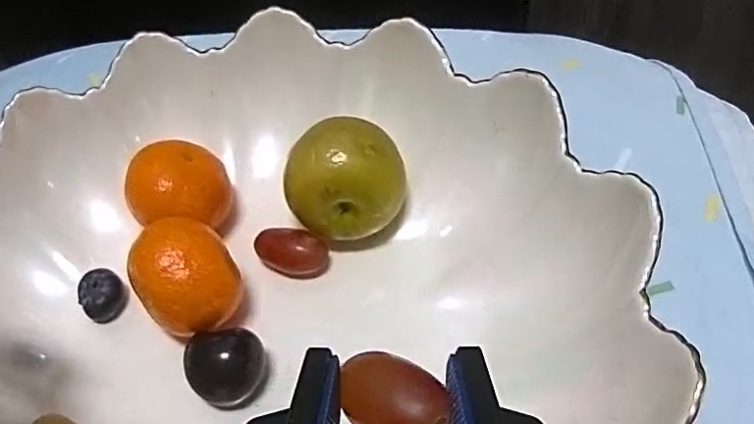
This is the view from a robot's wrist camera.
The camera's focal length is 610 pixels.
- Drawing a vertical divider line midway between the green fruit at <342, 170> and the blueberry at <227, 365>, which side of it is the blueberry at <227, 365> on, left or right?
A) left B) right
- A)
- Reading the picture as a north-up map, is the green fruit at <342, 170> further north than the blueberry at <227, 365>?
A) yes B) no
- A)
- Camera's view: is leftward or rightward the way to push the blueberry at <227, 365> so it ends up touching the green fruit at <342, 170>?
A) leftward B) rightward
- B)
